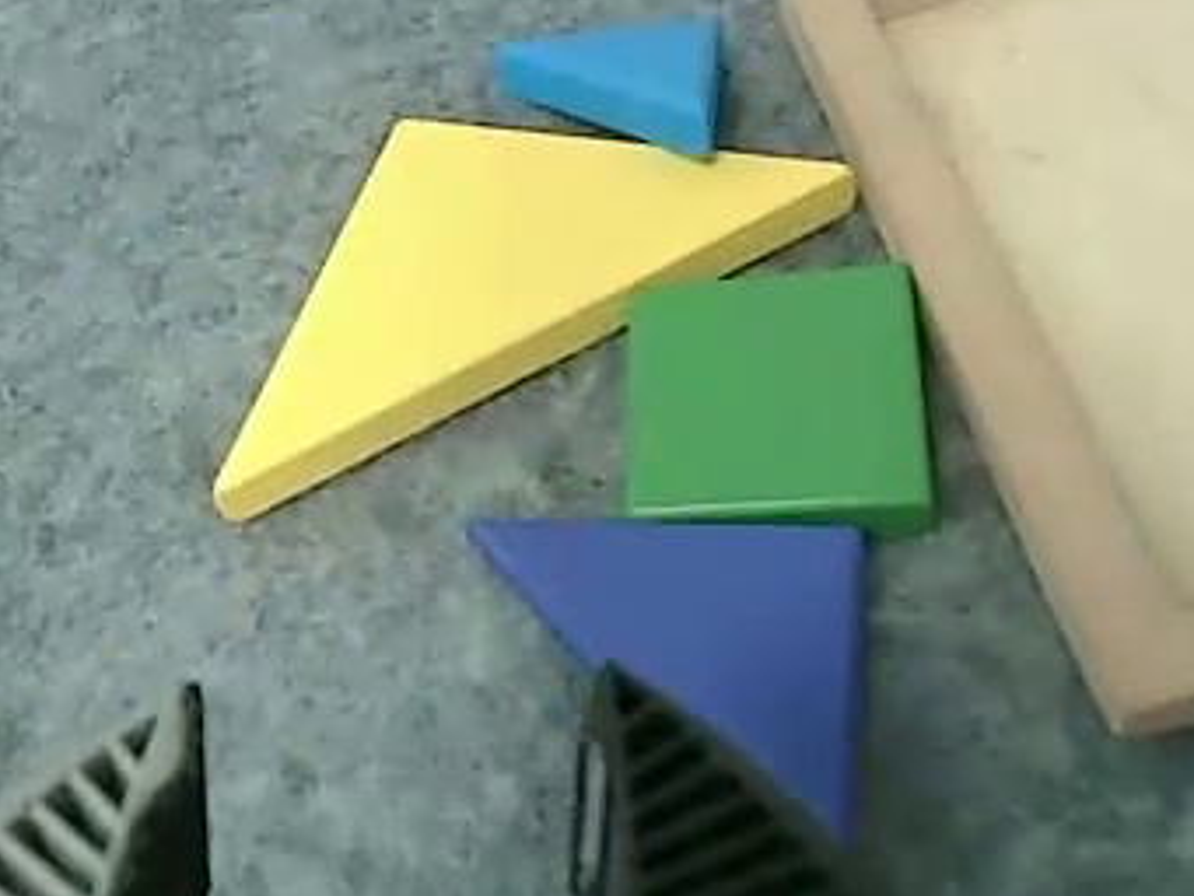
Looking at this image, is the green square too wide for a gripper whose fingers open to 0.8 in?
Yes.
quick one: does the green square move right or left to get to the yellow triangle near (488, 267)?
Left.
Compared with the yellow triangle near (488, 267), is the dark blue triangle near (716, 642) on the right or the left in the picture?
Right.
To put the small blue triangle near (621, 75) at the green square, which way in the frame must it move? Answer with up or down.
Down.
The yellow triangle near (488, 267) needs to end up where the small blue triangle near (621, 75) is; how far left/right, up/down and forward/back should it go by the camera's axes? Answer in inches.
Right 0.7 in / up 1.0 in / forward 0.2 in.
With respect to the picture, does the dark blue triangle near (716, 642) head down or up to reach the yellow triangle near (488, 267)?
Up.
